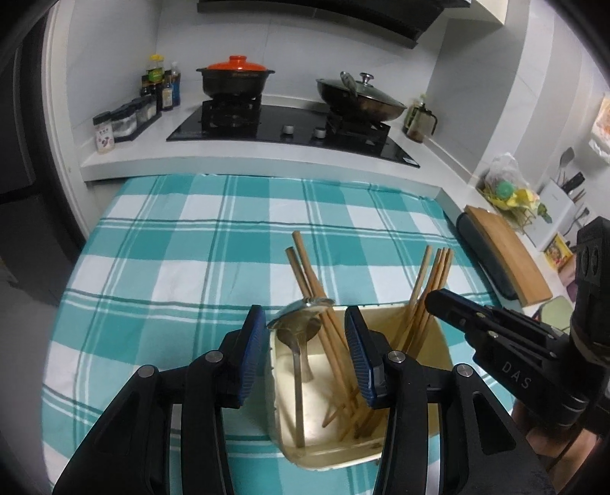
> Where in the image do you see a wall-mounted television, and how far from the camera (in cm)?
I can't answer that: there isn't a wall-mounted television in the photo.
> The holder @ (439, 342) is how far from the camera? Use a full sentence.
The distance from the camera to the holder @ (439, 342) is 18.8 centimeters.
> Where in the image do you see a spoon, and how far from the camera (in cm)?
(298, 332), 18.2 centimeters
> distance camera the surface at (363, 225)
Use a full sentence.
The range from the camera to the surface at (363, 225) is 48.1 centimeters.
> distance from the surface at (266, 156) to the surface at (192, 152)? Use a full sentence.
The estimated distance from the surface at (192, 152) to the surface at (266, 156) is 17.5 centimeters.
